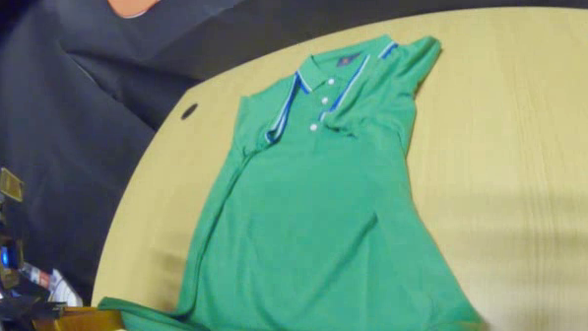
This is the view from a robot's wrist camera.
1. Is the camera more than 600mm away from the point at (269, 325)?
no
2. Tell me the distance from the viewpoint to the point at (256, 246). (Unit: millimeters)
about 323mm
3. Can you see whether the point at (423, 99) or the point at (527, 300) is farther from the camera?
the point at (423, 99)
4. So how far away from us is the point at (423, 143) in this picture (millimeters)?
about 296mm
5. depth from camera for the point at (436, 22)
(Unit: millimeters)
about 469mm
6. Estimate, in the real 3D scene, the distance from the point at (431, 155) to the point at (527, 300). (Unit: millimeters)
about 175mm
